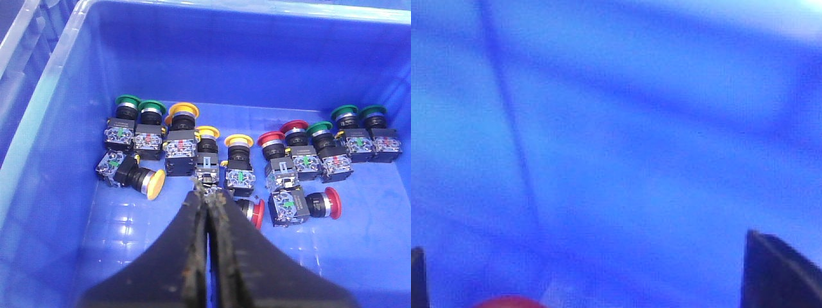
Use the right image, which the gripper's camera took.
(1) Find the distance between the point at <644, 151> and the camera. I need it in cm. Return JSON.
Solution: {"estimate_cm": 15.9}
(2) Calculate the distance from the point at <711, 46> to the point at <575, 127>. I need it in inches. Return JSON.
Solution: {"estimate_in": 2.1}
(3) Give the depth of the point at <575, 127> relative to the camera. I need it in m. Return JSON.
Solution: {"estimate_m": 0.161}
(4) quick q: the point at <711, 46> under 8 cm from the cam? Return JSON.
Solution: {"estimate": false}
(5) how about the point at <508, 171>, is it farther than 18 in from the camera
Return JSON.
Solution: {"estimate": false}
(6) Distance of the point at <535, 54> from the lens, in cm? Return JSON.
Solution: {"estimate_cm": 14.2}
